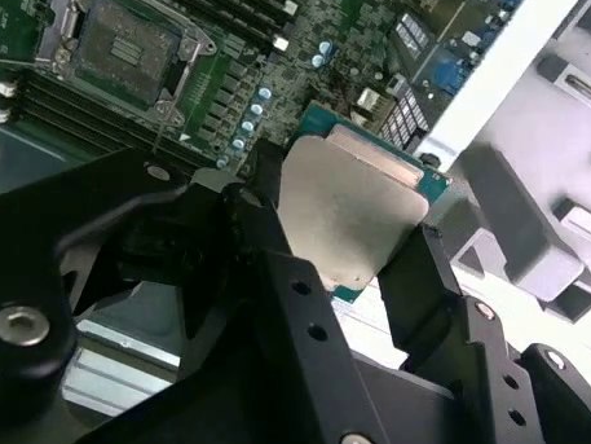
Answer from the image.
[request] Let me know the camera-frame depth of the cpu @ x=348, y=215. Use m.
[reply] 0.144 m
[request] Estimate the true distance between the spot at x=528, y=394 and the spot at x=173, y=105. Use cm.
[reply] 31.2 cm
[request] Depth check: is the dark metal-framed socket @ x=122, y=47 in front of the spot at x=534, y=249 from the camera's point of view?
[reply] no
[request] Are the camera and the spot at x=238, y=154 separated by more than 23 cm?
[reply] yes
